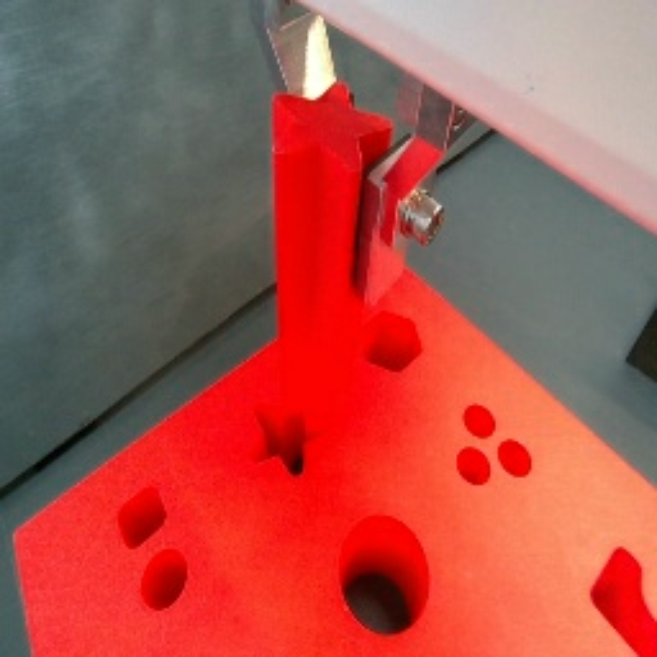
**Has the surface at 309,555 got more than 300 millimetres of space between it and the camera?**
no

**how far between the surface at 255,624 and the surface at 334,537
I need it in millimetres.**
40 millimetres

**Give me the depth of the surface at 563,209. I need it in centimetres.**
38.1 centimetres

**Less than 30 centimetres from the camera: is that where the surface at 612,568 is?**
yes

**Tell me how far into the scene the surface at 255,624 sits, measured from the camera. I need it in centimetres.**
15.2 centimetres

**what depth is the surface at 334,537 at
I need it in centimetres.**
16.9 centimetres

